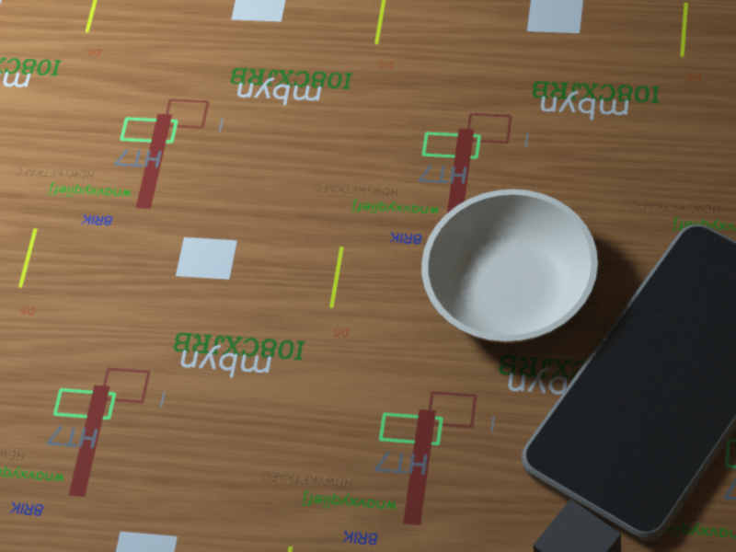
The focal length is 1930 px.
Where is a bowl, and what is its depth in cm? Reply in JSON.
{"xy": [510, 265], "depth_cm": 91.7}
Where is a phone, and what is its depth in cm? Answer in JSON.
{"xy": [649, 395], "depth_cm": 86.9}
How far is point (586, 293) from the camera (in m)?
0.882
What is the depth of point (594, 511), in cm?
84.7
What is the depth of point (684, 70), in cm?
96.5
